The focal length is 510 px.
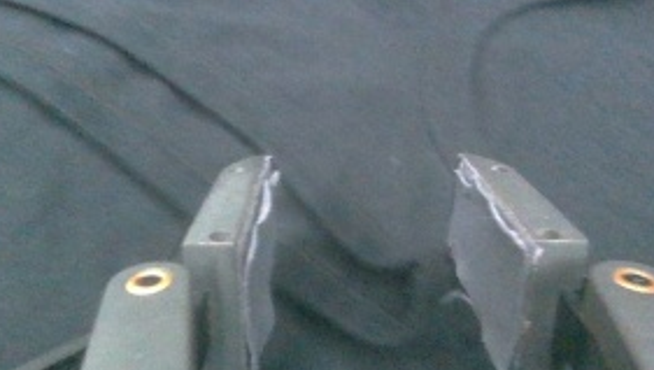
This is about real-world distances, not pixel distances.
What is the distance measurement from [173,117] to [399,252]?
80 mm

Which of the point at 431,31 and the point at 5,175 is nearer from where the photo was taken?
the point at 5,175

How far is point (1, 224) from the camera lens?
0.133 metres

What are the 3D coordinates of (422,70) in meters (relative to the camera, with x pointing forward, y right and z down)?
(0.179, 0.034, -0.041)

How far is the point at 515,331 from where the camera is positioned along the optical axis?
78mm

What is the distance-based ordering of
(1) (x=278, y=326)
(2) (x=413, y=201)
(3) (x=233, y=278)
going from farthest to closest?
(2) (x=413, y=201)
(1) (x=278, y=326)
(3) (x=233, y=278)

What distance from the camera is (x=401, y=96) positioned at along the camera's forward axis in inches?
6.75

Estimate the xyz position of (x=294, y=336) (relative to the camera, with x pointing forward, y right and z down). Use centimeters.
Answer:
(12.9, -0.8, 3.8)

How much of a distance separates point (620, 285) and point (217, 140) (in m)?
0.116

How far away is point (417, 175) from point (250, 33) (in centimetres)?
7.8

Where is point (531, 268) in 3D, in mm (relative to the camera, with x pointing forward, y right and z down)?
(73, 29, 12)

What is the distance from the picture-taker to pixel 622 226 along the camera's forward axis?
156 mm

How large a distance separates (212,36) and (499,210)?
127 mm

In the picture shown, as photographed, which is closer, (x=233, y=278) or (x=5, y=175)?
(x=233, y=278)

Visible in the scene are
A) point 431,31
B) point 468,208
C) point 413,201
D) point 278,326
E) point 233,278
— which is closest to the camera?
point 233,278

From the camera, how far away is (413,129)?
165 millimetres

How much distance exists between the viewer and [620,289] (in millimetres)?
67

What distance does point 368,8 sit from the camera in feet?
0.627

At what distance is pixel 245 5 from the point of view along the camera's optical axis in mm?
185

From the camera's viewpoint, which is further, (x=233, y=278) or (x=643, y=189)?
(x=643, y=189)

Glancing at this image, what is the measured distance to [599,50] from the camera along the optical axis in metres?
0.195

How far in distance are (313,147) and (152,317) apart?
9.9cm
